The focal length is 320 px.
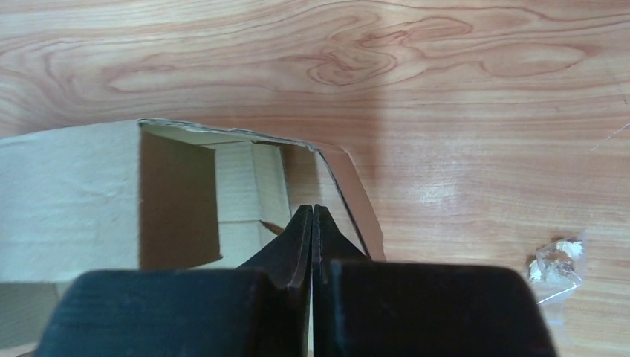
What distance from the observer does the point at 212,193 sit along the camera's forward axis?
5.39 inches

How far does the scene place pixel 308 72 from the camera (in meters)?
0.171

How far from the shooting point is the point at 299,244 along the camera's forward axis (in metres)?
0.096

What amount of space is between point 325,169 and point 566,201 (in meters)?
0.126

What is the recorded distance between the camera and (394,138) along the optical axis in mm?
171

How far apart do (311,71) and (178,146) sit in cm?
8.5

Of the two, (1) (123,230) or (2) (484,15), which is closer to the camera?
(1) (123,230)

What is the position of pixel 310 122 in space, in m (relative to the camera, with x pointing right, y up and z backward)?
(0.000, 0.030, -0.177)

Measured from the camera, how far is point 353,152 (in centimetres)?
17.6

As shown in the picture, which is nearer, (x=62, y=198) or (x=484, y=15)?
(x=62, y=198)

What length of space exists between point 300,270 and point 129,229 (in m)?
0.059

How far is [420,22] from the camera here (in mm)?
156

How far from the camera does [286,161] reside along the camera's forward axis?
0.185 metres

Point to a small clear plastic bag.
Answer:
(556,262)

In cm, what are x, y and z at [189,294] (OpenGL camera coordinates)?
(-1.2, -1.2, -3.2)

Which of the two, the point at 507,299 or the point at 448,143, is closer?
the point at 507,299

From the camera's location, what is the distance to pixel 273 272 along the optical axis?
2.93 inches
